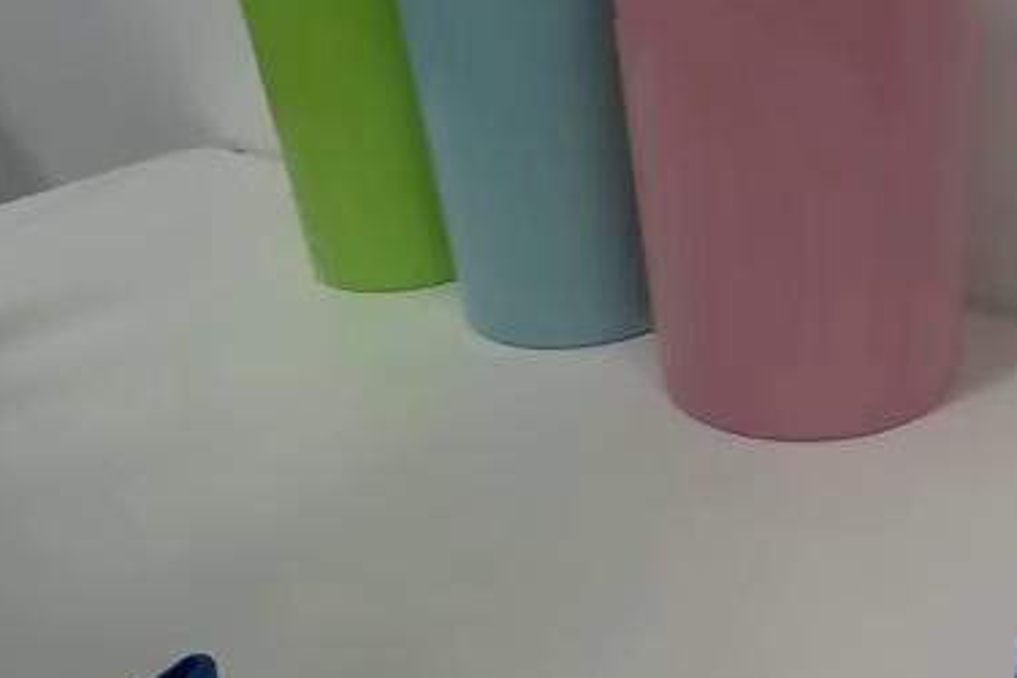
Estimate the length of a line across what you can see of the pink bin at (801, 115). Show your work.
Real span ≈ 14.5 cm
Edge pixels: (639, 184), (970, 147)
Span in pixels = √((970 - 639)² + (184 - 147)²) = 333 px
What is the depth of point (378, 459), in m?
0.521
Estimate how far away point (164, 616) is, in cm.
42.9
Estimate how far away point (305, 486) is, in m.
0.506
